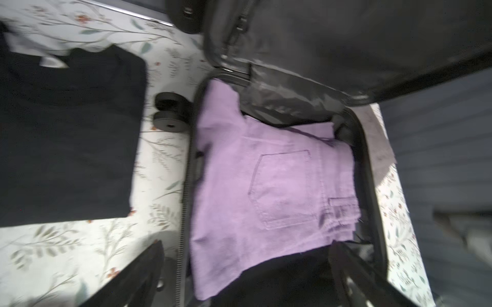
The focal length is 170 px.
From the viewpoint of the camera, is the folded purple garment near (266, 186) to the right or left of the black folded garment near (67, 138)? right
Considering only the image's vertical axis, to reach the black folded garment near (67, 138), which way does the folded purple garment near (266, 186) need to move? up
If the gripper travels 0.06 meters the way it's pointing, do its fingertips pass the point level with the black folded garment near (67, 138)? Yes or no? no
